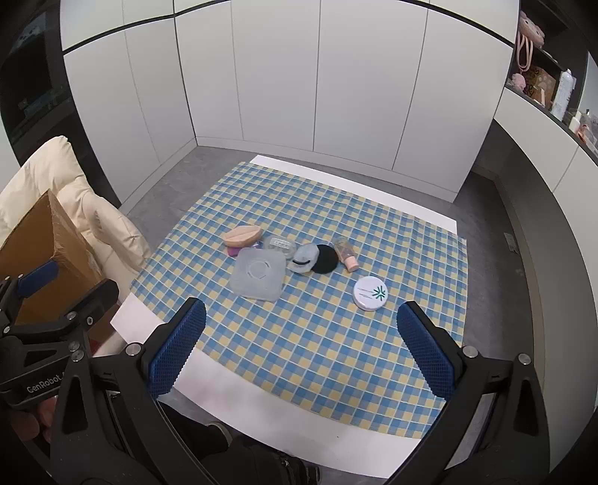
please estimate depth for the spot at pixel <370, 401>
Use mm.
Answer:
248 mm
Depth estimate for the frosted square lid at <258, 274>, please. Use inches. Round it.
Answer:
14 in
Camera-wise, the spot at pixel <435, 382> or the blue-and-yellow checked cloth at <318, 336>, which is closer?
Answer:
the spot at pixel <435, 382>
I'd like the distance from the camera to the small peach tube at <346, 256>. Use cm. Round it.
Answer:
38 cm
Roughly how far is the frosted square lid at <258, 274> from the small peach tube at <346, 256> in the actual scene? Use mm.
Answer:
148 mm
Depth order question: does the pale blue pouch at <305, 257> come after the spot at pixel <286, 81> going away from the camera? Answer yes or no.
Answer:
no
